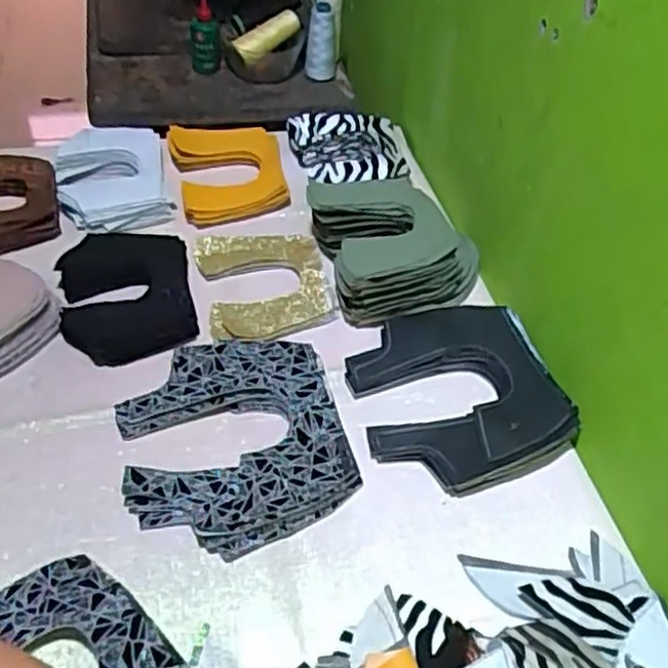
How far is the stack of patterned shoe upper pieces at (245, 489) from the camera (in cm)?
64.8
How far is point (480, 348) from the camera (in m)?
0.686
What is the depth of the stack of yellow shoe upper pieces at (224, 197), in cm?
91.9
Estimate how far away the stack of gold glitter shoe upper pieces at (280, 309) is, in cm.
80.0
